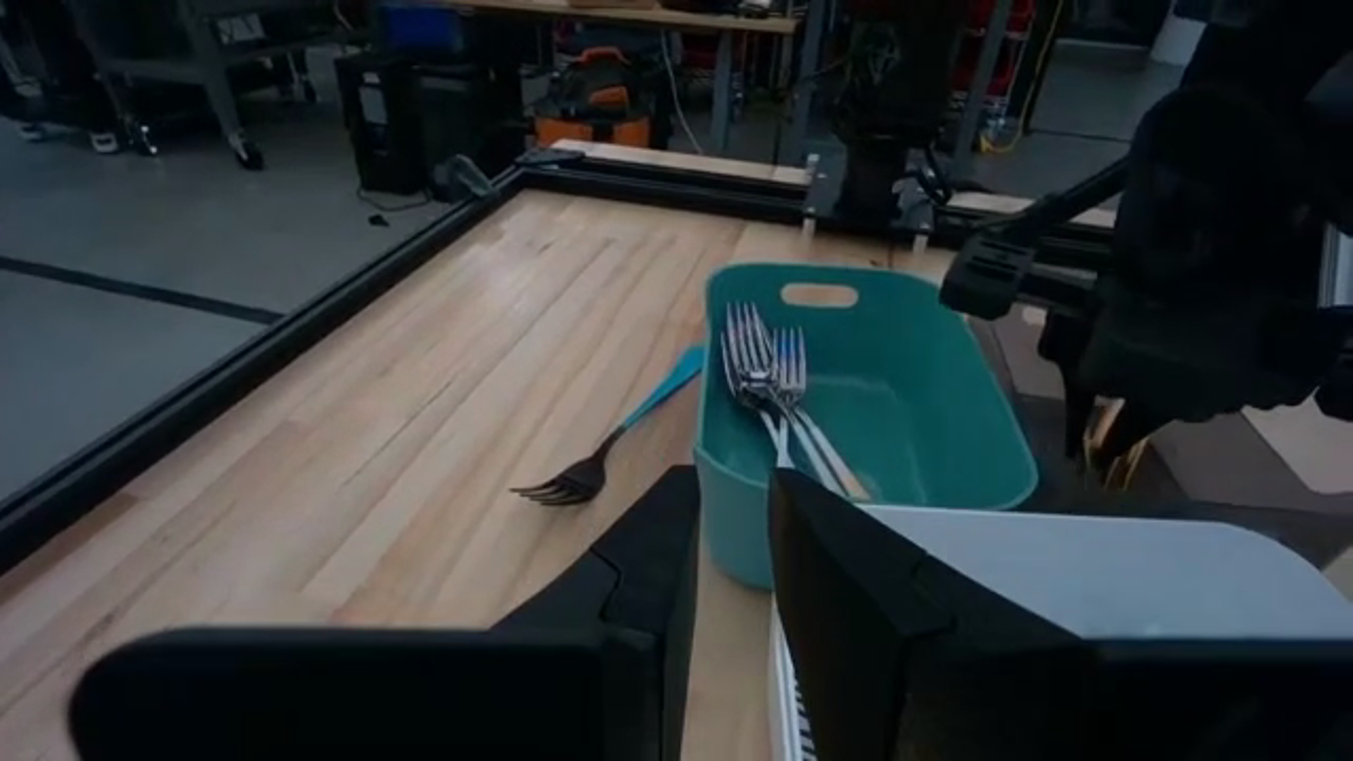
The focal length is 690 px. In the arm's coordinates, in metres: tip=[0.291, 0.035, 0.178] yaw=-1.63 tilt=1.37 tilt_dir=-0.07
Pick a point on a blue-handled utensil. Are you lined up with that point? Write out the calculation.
Blue-handled utensil: pixel (576, 487)
Where the gripper would land, going straight down: below the image
Gap right in the image ~ -0.057 m
Gap up in the image ~ 0.208 m
Image right, in the arm's axes = (cos(yaw), sin(yaw)) = (cos(-1.63), sin(-1.63)) = (-0.059, -0.998)
Image up, in the arm's axes = (-sin(yaw), cos(yaw)) = (0.998, -0.059)
Move = gap right * image right + gap up * image up = -0.057 * (-0.059, -0.998) + 0.208 * (0.998, -0.059) = (0.211, 0.045) m
New position = tip + move = (0.291, 0.035) + (0.211, 0.045) = (0.502, 0.080) m
Distance to move = sqrt(0.211**2 + 0.045**2) = 0.216 m
Lined up (within 0.02 m)? 0.216 >= 0.02, so no
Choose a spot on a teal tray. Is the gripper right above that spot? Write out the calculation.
Teal tray: pixel (910, 404)
Where the gripper would land, going straight down: below the image
Gap right in the image ~ 0.145 m
Gap up in the image ~ 0.284 m
Image right, in the arm's axes = (cos(yaw), sin(yaw)) = (cos(-1.63), sin(-1.63)) = (-0.059, -0.998)
Image up, in the arm's axes = (-sin(yaw), cos(yaw)) = (0.998, -0.059)
Move = gap right * image right + gap up * image up = 0.145 * (-0.059, -0.998) + 0.284 * (0.998, -0.059) = (0.275, -0.161) m
New position = tip + move = (0.291, 0.035) + (0.275, -0.161) = (0.566, -0.126) m
Distance to move = sqrt(0.275**2 + (-0.161)**2) = 0.319 m
Lined up (within 0.02 m)? 0.319 >= 0.02, so no
